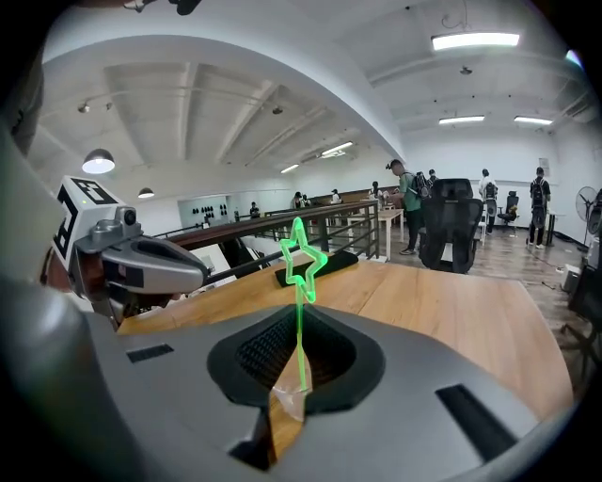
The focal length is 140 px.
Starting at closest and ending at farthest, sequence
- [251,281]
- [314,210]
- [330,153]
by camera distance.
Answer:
[251,281], [314,210], [330,153]

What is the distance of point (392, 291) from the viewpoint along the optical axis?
1.205 feet

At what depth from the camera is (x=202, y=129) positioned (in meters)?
2.936

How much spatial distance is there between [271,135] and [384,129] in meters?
3.262

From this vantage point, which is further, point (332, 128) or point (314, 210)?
point (332, 128)

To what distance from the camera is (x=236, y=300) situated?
43.6 cm

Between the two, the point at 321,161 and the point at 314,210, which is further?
the point at 321,161

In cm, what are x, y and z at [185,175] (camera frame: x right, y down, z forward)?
(-466.1, -248.8, 449.6)

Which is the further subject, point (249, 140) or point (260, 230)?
point (249, 140)

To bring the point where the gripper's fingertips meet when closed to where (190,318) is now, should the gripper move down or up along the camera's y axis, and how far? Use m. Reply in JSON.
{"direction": "down", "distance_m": 0.204}

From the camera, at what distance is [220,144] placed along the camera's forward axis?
3994mm

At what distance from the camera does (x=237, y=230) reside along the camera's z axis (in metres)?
0.656

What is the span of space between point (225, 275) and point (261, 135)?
15.176 ft

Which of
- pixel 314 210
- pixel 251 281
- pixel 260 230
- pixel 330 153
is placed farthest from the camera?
pixel 330 153

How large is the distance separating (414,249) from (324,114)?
145.86 inches

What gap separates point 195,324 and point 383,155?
5.763 metres

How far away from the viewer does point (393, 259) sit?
6.976 feet

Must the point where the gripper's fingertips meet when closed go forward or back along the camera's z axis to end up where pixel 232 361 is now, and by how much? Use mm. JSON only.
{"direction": "back", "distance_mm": 58}

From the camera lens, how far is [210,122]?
9.075ft

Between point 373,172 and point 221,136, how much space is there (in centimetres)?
520.2

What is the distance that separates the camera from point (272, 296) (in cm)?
44.6

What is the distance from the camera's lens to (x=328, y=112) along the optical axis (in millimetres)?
2817

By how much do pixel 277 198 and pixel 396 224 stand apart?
14.702 ft

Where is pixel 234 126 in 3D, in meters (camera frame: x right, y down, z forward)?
(-1.912, -3.147, 3.206)

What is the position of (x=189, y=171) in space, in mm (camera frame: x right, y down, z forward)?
(-4545, -2660, 4559)

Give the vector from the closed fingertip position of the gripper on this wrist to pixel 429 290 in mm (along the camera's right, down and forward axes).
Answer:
(383, 103, 218)

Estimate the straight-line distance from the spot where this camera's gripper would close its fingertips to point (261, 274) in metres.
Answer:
0.546
